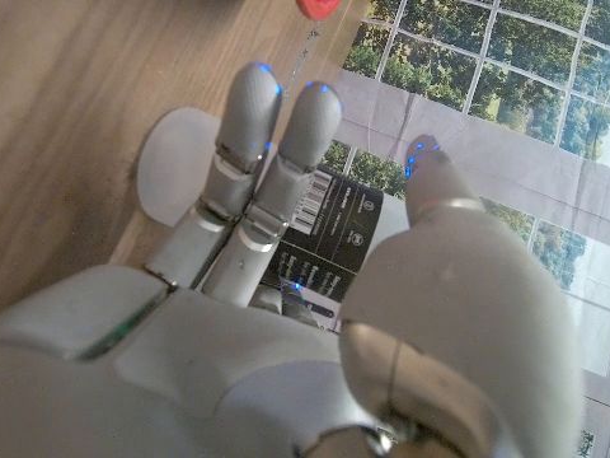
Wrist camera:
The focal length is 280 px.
Tell me the distance from the camera to the spot at pixel (23,224). I need it in centimeters. Leave out the unit.
=> 9.8
Tell me the distance from the camera to the spot at pixel (564,188). I need it in centimeters. Leave out the unit.
=> 55.3
Tell me the distance from the camera to the spot at pixel (587,41). I need it in centimeters. Leave out the unit.
=> 59.6
Tell me the distance from the camera to the spot at pixel (88,202). I need it in centimeters. Leave out the unit.
=> 11.9
Tell me the distance from the camera to the spot at pixel (327,205). I need it in centimeters. Leave out the unit.
=> 12.6
